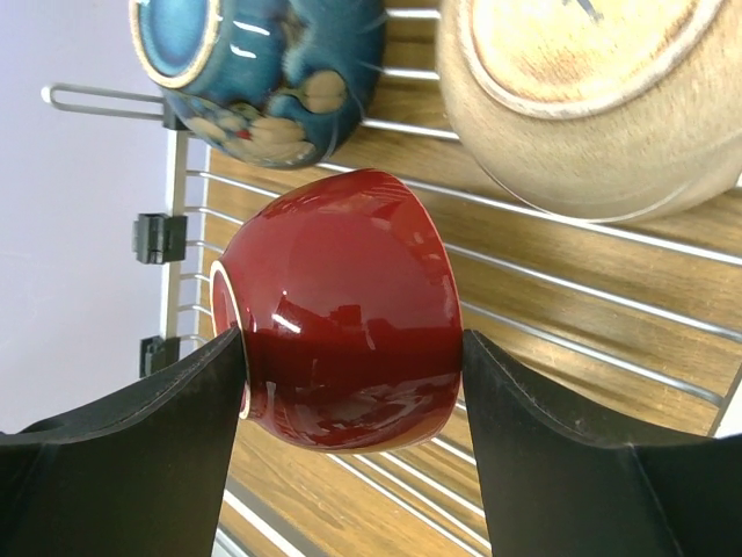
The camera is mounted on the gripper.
required lateral move for the blue bowl at (261, 70)	Left.
the blue bowl at (261, 70) along-axis offset from the gripper tips	0.101 meters.
range to the red bowl at (348, 313) from gripper tips	0.020 meters.
